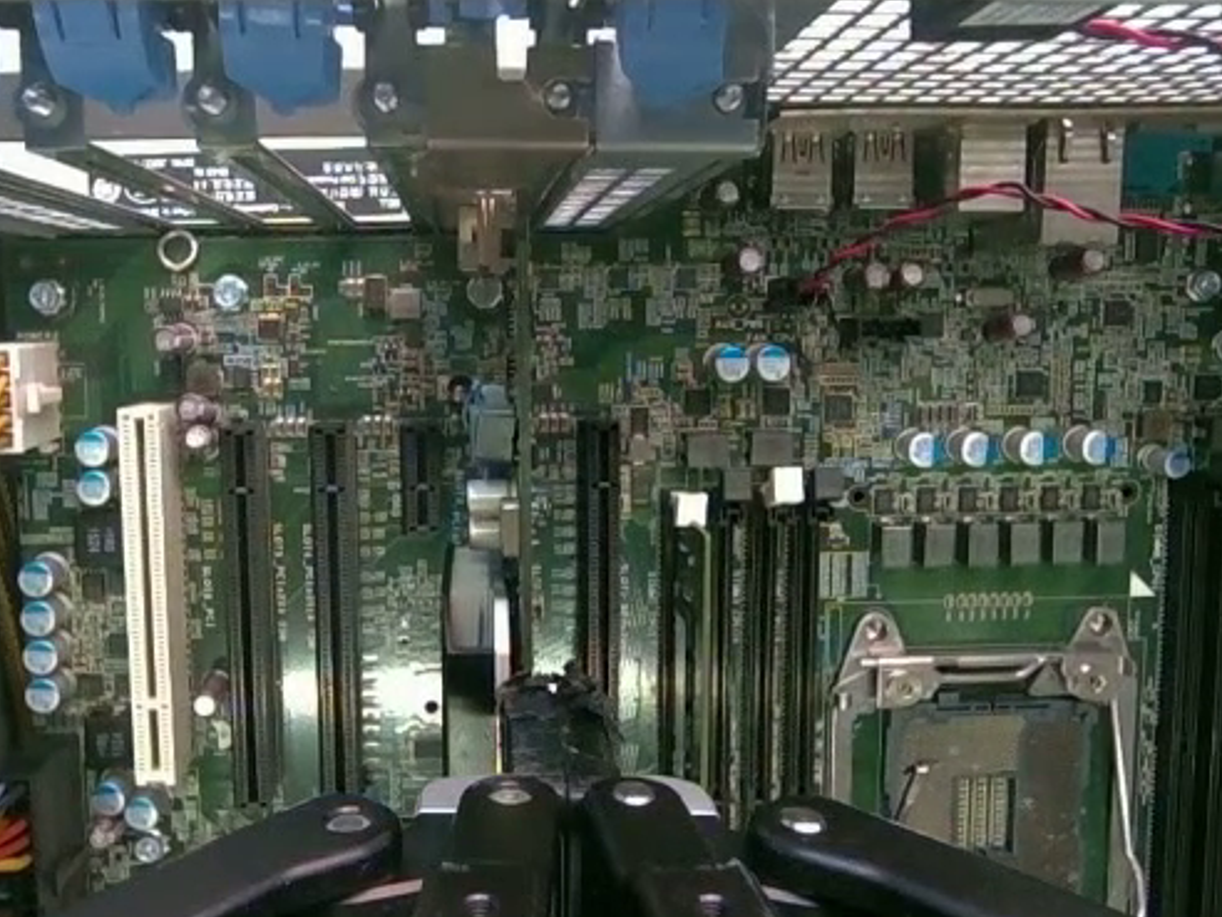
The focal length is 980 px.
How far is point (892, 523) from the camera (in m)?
0.233
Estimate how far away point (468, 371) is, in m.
0.227
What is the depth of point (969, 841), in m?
0.239
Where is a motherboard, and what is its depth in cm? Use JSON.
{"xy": [393, 515], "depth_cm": 22.9}
